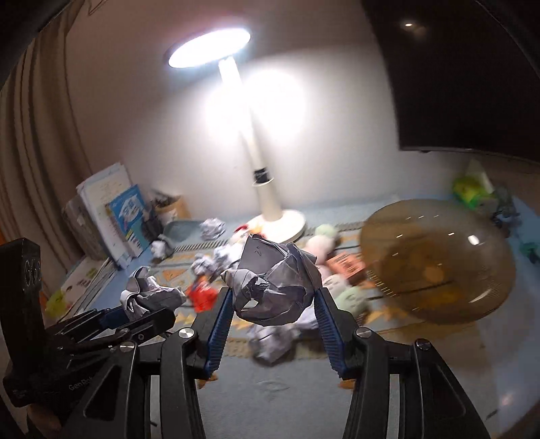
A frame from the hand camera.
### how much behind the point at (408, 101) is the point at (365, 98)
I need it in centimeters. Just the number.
9

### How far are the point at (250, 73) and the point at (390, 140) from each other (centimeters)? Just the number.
37

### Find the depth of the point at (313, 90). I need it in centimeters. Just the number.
37

